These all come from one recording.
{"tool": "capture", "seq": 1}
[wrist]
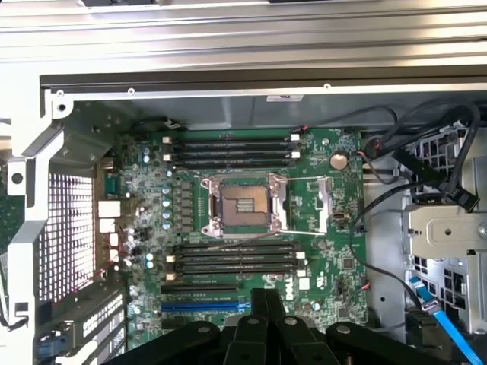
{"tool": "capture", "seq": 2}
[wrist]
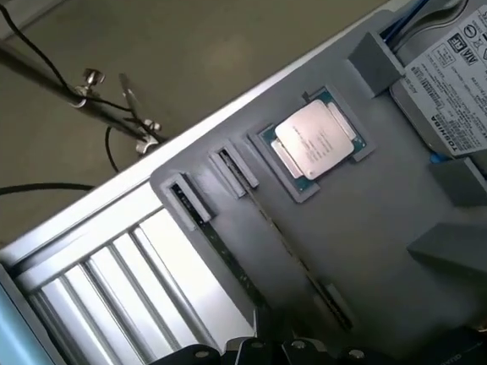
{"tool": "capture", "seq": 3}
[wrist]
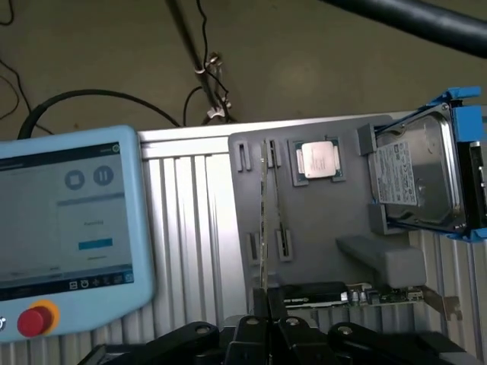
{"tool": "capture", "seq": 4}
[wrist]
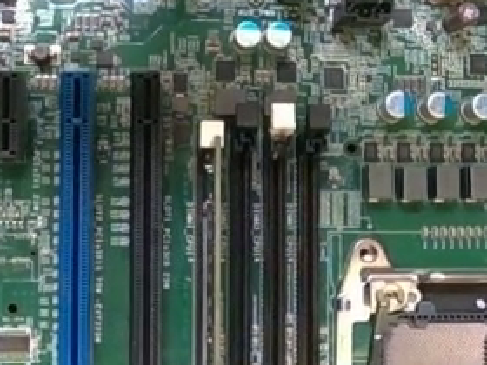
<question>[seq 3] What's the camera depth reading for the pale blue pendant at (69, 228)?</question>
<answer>Approximately 345 millimeters.</answer>
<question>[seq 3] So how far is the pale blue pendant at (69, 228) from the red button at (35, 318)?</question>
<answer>~98 millimeters</answer>
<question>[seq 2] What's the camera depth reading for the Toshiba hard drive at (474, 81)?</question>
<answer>158 millimeters from the camera.</answer>
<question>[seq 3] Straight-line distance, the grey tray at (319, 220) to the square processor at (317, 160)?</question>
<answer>73 millimeters or so.</answer>
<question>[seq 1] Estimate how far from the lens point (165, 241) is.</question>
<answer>356 millimeters from the camera.</answer>
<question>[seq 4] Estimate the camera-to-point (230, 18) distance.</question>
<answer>213 millimeters.</answer>
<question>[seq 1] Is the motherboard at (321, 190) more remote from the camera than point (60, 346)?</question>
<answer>Yep</answer>
